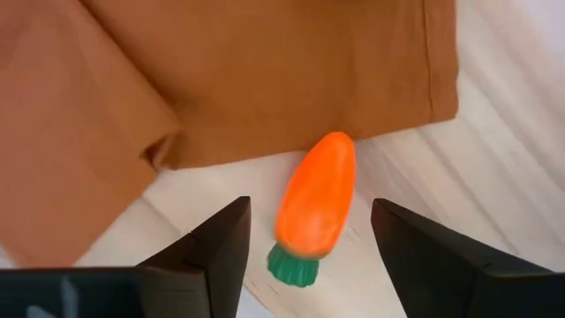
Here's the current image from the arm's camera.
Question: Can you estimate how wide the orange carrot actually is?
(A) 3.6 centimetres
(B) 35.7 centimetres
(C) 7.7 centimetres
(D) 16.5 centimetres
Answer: A

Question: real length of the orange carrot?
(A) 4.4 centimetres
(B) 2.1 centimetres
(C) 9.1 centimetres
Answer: C

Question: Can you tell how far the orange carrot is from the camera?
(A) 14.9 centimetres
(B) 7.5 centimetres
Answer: A

